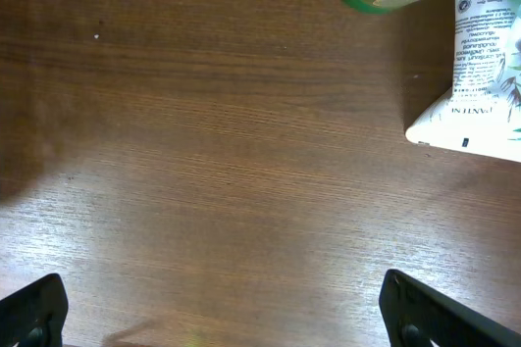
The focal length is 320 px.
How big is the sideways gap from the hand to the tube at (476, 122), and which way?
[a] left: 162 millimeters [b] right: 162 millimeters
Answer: [b]
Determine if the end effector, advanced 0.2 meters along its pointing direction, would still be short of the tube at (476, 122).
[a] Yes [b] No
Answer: [b]
